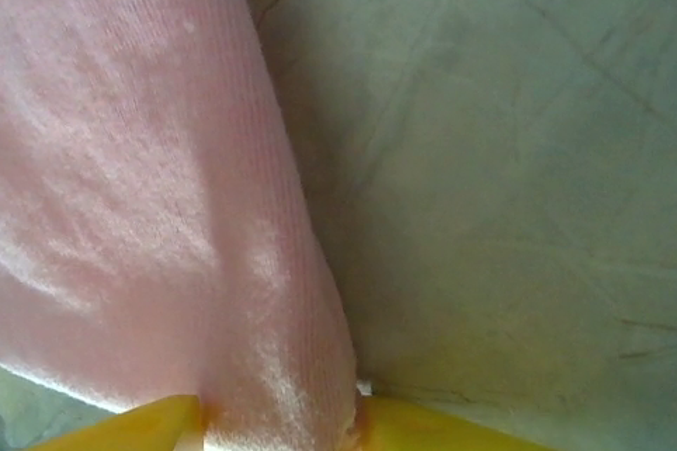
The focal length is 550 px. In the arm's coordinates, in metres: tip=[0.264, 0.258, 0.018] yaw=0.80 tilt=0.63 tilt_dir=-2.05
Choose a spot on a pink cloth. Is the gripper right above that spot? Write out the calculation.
Pink cloth: at (65, 197)
Spot straight below the gripper: (277, 422)
Gap right in the picture ≈ -0.043 m
Gap up in the picture ≈ 0.030 m
Picture right, in the arm's axes = (cos(yaw), sin(yaw)) = (cos(0.80), sin(0.80)) = (0.697, 0.717)
Picture up, in the arm's axes = (-sin(yaw), cos(yaw)) = (-0.717, 0.697)
Move = gap right × picture right + gap up × picture up = -0.043 × (0.697, 0.717) + 0.030 × (-0.717, 0.697) = (-0.051, -0.010) m
Target = tip + move = (0.264, 0.258) + (-0.051, -0.010) = (0.213, 0.248) m
Length of the move = √((-0.051)² + (-0.010)²) = 0.052 m
Lined up (within 0.02 m)? 0.052 ≥ 0.02, so no
